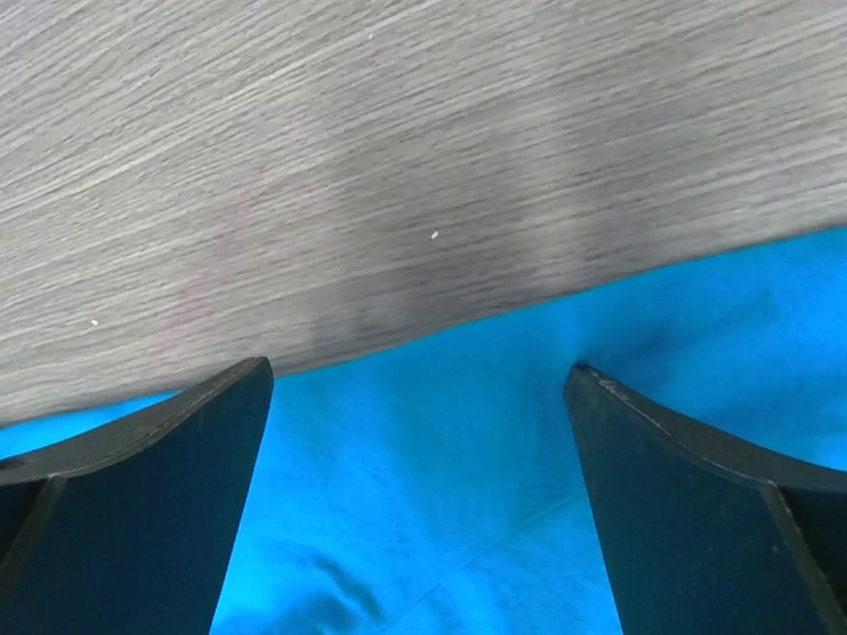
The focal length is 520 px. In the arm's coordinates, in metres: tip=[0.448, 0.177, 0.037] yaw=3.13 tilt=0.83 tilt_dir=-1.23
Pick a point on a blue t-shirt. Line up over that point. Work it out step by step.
Blue t-shirt: pixel (437, 503)
Spot straight below the gripper: (428, 371)
Error right in the image ~ 0.002 m
Error up in the image ~ -0.044 m
Image right, in the arm's axes = (cos(yaw), sin(yaw)) = (cos(3.13), sin(3.13)) = (-1.000, 0.012)
Image up, in the arm's axes = (-sin(yaw), cos(yaw)) = (-0.012, -1.000)
Move = error right * image right + error up * image up = 0.002 * (-1.000, 0.012) + (-0.044) * (-0.012, -1.000) = (-0.001, 0.044) m
Goal = tip + move = (0.448, 0.177) + (-0.001, 0.044) = (0.447, 0.221) m
Length of the move = sqrt((-0.001)**2 + 0.044**2) = 0.044 m
Lined up before the move (within 0.02 m)? 0.044 >= 0.02, so no
